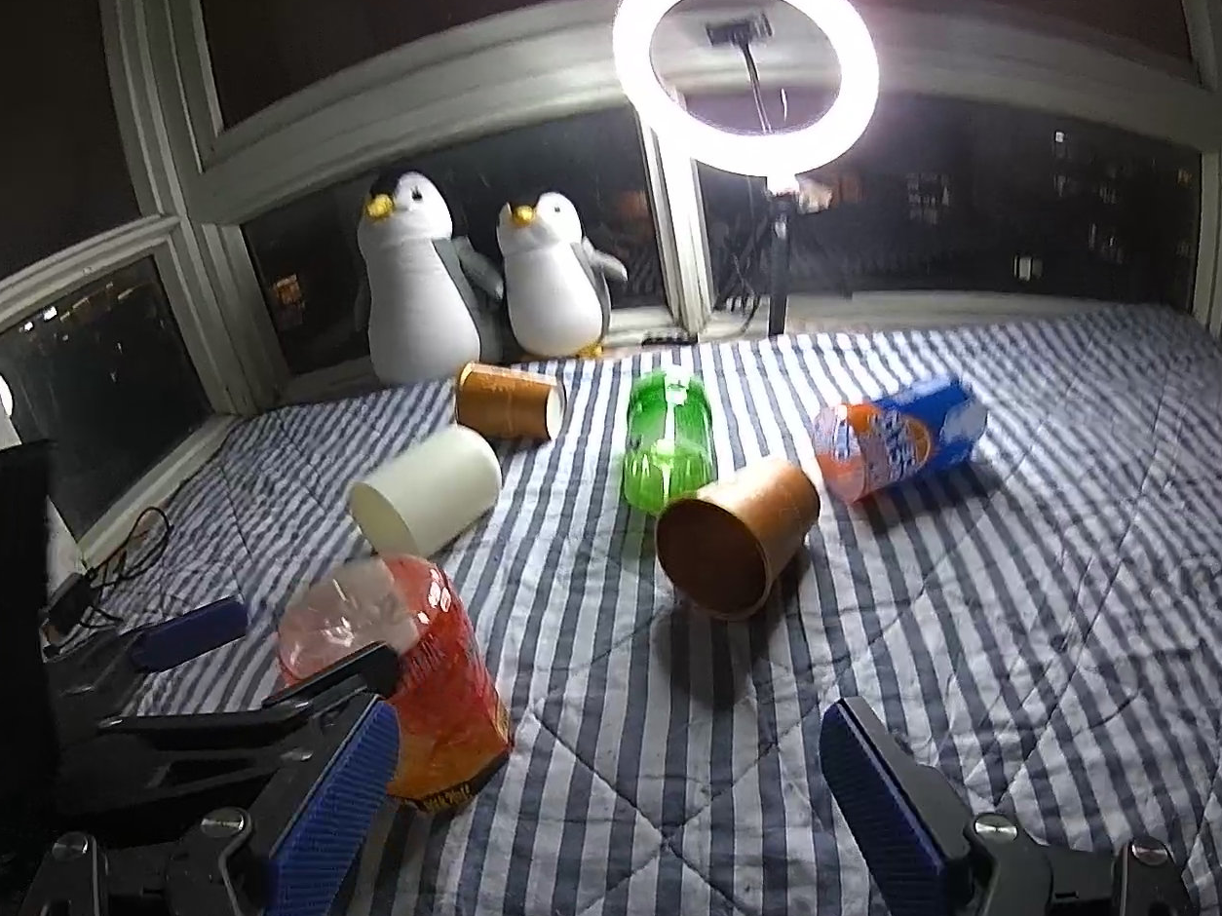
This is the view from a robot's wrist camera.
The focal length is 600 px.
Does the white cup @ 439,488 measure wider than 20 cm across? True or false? False
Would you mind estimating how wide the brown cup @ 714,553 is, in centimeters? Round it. 6 cm
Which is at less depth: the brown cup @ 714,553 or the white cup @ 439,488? The brown cup
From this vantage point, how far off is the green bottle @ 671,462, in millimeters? 384 mm
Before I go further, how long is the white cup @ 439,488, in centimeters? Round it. 11 cm
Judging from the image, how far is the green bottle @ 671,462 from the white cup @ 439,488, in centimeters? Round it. 16 cm
